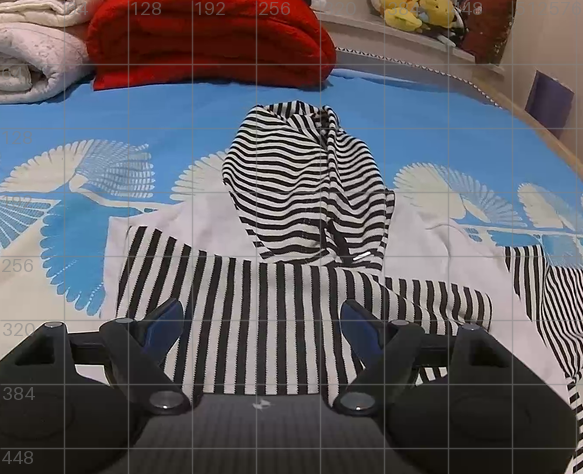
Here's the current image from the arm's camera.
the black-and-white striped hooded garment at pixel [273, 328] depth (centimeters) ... 27.1
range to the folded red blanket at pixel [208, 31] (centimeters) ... 55.7
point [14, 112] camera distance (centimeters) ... 49.4
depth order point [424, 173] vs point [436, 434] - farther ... point [424, 173]
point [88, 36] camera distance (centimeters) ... 49.7
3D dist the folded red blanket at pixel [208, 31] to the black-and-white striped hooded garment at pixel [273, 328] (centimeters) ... 59.8
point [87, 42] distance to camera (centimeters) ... 50.8
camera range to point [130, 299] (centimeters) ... 25.5
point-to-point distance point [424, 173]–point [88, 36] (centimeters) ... 73.5
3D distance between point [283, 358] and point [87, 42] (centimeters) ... 72.7
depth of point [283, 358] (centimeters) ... 25.1
